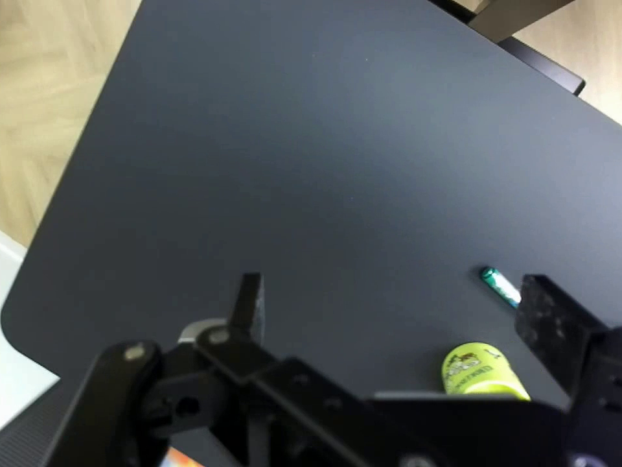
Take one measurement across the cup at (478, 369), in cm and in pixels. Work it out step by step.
Physical span ≈ 9.0 cm
Opposite edges: (441, 367), (514, 372)
Span in the image = √((514 − 441)² + (372 − 367)²) = 73 px
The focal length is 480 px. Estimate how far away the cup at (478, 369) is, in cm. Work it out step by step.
Distance = focal length × physical span / span in the image = 480 × 9.0 / 73 = 59.2 cm
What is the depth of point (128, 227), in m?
0.65
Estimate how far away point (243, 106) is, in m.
0.58
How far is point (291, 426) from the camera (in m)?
0.09
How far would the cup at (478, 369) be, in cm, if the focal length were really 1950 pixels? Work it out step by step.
Distance = focal length × physical span / span in the image = 1950 × 9.0 / 73 = 240.4 cm
